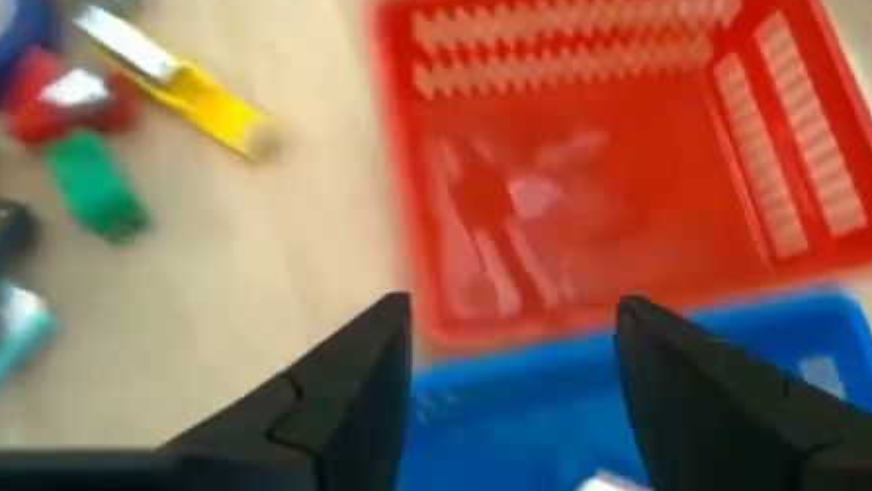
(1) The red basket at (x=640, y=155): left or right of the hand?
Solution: Right.
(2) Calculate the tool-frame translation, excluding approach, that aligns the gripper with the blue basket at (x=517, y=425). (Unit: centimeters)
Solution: Right: 0.9 cm / down: 8.5 cm.
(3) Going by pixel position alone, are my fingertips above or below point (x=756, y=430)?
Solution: Above.
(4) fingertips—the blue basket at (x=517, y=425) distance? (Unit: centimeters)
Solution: 11.6 cm.
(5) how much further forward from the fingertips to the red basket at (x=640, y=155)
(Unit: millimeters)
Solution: 147 mm.
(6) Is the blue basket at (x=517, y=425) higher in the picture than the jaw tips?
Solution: No.
